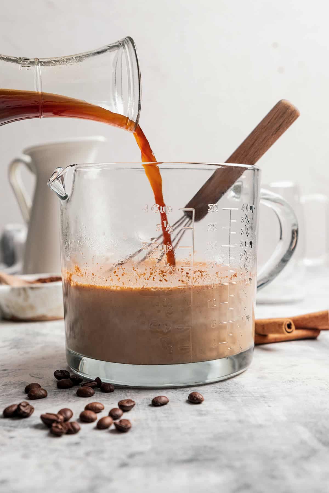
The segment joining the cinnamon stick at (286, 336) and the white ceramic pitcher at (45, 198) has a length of 298 millimetres.
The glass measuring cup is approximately 136 millimetres in width.
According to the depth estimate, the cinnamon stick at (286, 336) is 568 millimetres from the camera.
